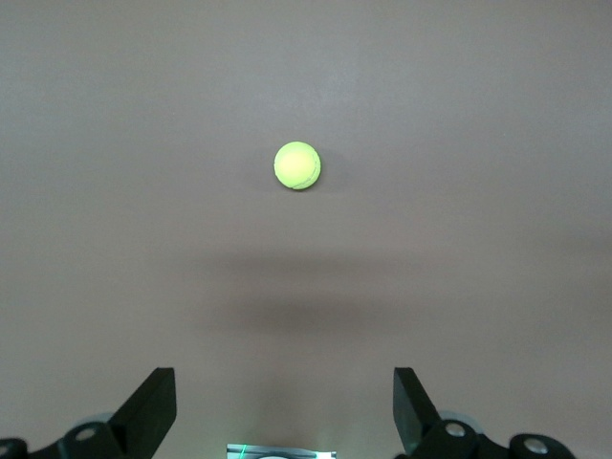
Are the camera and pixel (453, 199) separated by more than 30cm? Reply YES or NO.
YES.
